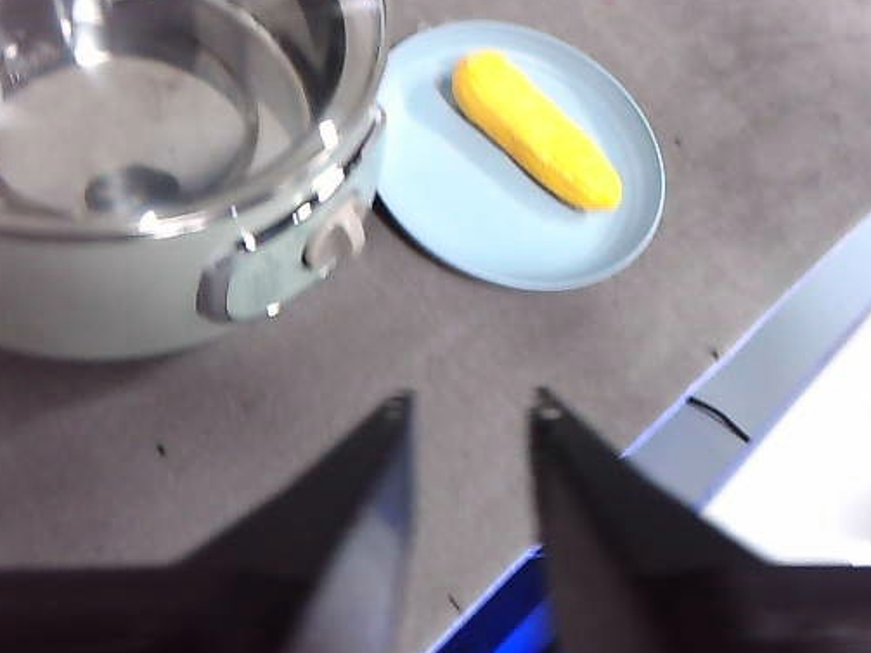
Let me know whether the corn exceeds 70 mm in width. True or false?
false
Next: overall length of the corn. Give it in millimeters. Number only.
134
Tell me the distance from the viewpoint to the plate. Give it in millimeters. Number only.
481
